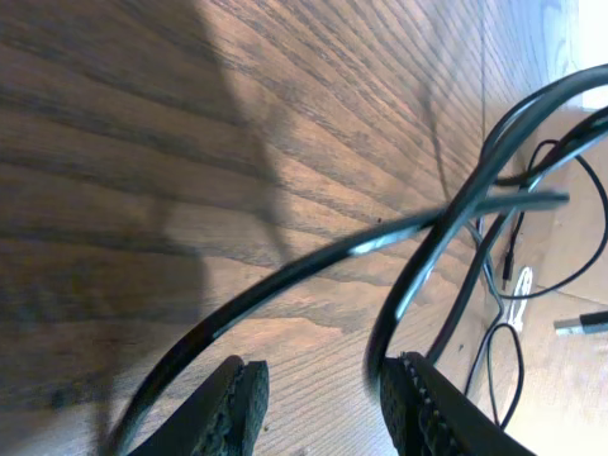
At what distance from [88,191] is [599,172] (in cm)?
105.3

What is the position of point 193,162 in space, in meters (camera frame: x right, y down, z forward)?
(-0.025, -0.014, 0.092)

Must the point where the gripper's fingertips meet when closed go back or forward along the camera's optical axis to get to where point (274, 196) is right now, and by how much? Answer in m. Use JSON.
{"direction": "forward", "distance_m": 0.022}

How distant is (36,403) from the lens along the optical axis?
0.076m

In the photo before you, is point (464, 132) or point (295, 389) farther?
point (464, 132)

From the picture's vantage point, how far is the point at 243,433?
0.084 metres

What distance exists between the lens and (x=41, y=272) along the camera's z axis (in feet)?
0.236

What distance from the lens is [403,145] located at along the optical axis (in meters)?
0.179

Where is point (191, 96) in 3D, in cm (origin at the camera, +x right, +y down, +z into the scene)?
(-2.4, -2.8, 8.8)

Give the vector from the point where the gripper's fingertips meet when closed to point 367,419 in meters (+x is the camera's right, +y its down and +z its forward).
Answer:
(0.032, 0.070, 0.126)

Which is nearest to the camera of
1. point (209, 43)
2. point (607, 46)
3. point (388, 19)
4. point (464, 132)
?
point (209, 43)

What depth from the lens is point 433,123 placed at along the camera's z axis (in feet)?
0.664

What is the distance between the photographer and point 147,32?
78mm

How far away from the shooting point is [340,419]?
0.626 feet

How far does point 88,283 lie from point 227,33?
0.197 feet

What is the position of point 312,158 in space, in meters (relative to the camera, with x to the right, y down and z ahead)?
(0.003, -0.021, 0.128)

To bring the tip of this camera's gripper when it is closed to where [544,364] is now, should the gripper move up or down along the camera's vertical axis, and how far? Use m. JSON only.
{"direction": "down", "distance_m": 0.268}

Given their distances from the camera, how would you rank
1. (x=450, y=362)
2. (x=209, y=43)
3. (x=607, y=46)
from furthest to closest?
(x=607, y=46) → (x=450, y=362) → (x=209, y=43)

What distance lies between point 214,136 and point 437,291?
0.703 feet

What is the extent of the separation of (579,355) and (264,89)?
101.3 cm

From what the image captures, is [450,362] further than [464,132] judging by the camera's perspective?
Yes

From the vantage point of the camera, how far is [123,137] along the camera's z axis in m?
0.078

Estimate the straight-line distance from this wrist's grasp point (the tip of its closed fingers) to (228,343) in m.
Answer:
0.031

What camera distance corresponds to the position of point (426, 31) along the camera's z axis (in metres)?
0.172

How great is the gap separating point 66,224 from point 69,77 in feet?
0.082

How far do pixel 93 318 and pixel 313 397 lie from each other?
0.350ft

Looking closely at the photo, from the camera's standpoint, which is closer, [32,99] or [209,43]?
[32,99]
